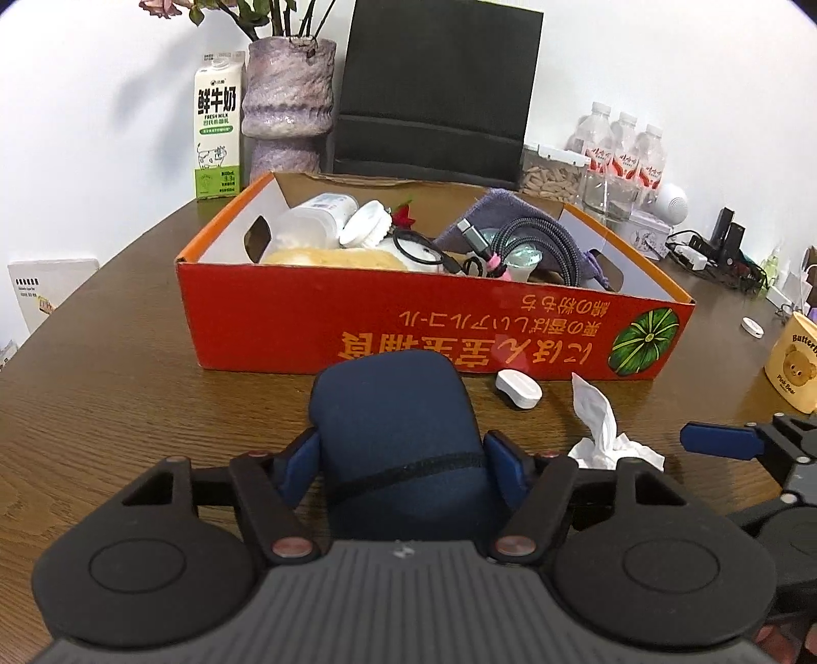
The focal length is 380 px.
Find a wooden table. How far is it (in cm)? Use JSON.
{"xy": [127, 383], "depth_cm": 18.9}
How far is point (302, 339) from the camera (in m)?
0.199
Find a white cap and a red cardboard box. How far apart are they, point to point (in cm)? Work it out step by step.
White cap: at (518, 387), depth ≈ 20.9 cm
Red cardboard box: at (357, 317), depth ≈ 19.3 cm
Offset in the image plane ≈ 9.6 cm
Depth offset = 20.9 − 19.3 = 1.6 cm
Total distance = √(offset in the image plane² + depth offset²) = √(9.6² + 1.6²) = 9.7 cm
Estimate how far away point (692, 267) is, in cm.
53.5
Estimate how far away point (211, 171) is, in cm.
48.1
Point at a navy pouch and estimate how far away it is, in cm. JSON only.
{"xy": [393, 408], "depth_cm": 14.8}
